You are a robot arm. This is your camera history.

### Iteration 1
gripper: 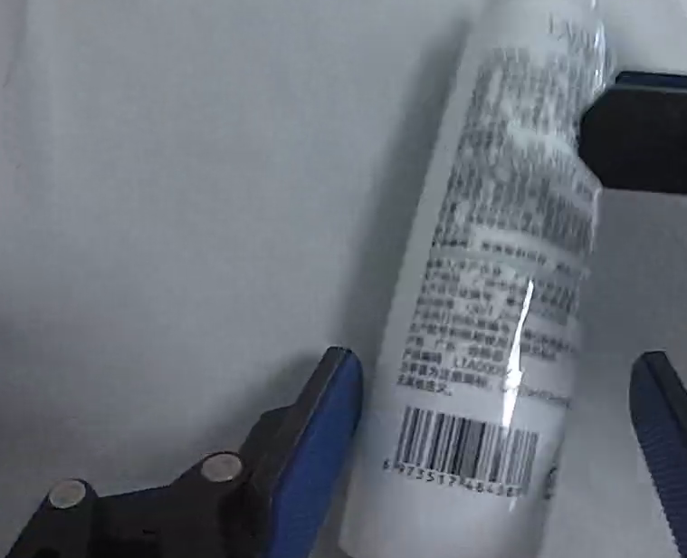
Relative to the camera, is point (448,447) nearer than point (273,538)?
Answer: Nope

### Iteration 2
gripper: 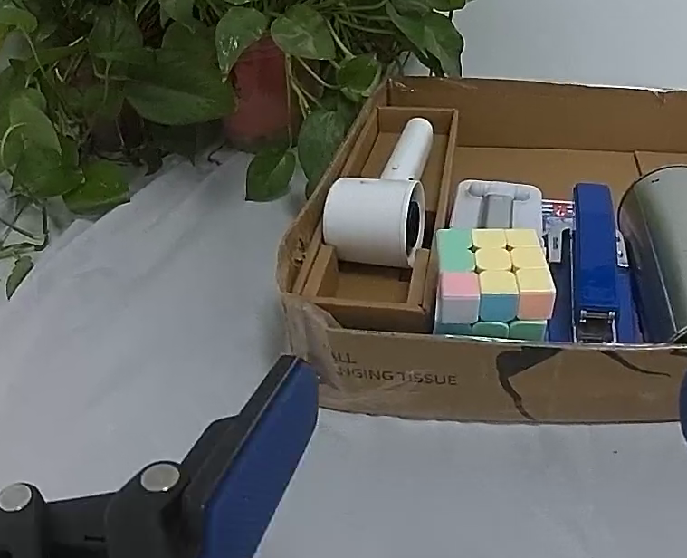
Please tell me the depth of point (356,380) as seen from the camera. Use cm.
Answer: 33.9 cm
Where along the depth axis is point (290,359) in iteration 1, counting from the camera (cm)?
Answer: 16.4 cm
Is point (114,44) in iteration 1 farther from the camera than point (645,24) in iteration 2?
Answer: Nope
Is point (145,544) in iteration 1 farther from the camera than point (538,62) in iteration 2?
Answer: Nope
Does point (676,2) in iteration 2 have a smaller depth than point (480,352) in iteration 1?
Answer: Nope
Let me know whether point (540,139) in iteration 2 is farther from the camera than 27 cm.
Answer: Yep
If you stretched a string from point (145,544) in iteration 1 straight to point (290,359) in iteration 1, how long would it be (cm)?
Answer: 9.2 cm
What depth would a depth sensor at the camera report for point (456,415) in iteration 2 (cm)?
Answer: 34.0 cm
